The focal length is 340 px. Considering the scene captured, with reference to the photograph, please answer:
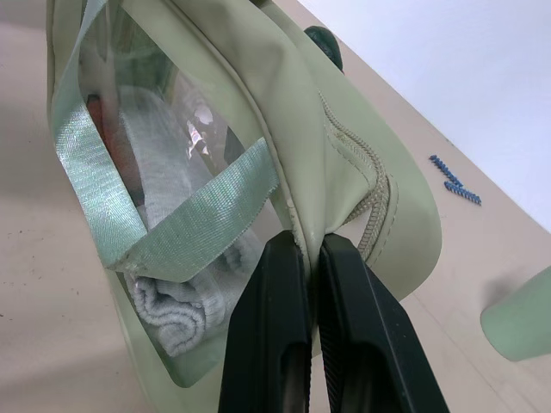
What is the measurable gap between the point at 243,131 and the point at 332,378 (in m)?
0.074

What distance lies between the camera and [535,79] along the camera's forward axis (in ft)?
1.704

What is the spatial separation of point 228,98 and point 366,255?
0.068 m

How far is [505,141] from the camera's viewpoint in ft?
1.857

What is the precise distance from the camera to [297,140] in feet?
0.312

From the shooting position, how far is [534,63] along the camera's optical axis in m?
0.515

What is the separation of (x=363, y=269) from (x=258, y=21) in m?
0.087

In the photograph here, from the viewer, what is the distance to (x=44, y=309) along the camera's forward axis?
17.9cm

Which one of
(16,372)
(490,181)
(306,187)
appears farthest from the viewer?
(490,181)

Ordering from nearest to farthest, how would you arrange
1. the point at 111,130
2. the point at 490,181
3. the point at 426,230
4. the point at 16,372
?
the point at 426,230, the point at 16,372, the point at 111,130, the point at 490,181

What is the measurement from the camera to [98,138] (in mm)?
180

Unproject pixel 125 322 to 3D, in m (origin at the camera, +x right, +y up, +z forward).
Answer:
(-0.081, -0.064, 0.187)

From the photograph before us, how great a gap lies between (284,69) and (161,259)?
0.073 m

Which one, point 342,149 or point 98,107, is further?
point 98,107

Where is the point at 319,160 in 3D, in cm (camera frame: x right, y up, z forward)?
(1.4, 1.3, 9.5)

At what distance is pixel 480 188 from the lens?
0.548 metres

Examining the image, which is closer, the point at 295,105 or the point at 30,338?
the point at 295,105

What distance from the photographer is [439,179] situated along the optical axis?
0.503 m

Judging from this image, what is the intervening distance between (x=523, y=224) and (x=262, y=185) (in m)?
0.590

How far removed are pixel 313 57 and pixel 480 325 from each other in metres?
0.324

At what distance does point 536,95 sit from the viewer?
523mm

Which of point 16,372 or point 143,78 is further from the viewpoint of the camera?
point 143,78

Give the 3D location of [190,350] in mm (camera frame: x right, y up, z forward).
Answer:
(-40, -70, 166)
